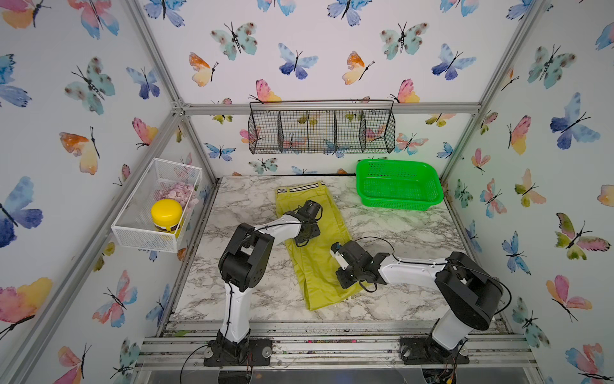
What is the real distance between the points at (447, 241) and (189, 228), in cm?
111.9
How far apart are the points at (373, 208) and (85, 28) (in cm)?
108.8
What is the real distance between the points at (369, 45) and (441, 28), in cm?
22.9
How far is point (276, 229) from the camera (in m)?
0.620
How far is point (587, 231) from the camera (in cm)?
58.9
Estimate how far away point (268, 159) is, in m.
1.196
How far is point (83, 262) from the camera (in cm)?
52.5
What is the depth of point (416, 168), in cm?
116.8
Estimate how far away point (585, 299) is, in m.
0.596
